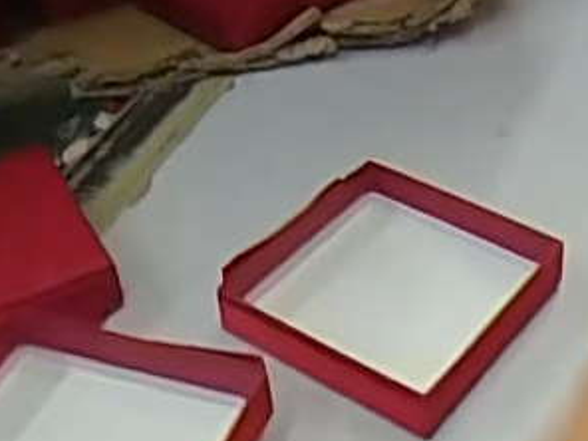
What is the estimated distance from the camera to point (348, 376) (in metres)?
0.391

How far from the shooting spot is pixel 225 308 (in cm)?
41.9

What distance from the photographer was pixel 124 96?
0.564m

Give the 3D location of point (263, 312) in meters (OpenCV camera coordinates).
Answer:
(-0.010, 0.032, 0.407)

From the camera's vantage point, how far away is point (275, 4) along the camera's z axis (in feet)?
1.893

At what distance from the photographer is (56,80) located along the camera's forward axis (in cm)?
56.7

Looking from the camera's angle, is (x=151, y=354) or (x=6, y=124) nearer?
(x=151, y=354)

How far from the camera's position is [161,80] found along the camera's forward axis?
22.04 inches

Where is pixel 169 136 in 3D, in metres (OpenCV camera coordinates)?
(-0.055, -0.038, 0.525)

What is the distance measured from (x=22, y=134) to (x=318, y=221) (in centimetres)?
17.6

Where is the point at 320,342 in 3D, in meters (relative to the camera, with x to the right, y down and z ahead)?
(0.009, 0.041, 0.392)

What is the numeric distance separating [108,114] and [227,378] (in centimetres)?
22.1

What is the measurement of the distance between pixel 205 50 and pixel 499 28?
145mm

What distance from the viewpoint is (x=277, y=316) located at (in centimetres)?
40.5

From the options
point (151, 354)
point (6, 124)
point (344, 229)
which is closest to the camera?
point (151, 354)

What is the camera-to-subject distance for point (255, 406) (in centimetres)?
36.0

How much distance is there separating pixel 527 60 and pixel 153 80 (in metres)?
0.180

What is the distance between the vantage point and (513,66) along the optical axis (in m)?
0.548

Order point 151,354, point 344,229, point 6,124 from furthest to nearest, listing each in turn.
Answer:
point 6,124, point 344,229, point 151,354

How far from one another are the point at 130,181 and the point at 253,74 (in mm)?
89

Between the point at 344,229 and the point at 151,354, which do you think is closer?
the point at 151,354

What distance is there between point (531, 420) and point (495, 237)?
8.1 cm
